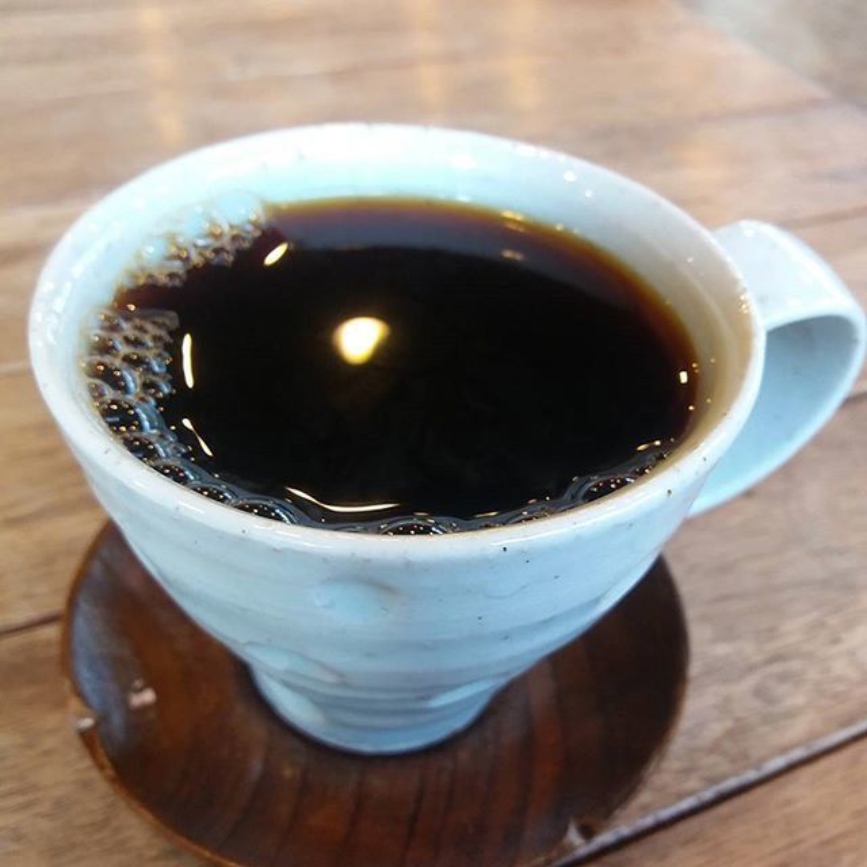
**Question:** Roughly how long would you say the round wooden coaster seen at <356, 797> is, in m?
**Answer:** 0.103

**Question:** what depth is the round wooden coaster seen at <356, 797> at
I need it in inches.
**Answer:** 11.6

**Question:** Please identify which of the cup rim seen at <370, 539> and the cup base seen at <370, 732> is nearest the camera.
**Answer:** cup rim

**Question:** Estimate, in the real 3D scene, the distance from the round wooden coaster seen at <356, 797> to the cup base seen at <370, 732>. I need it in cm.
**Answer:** 1.2

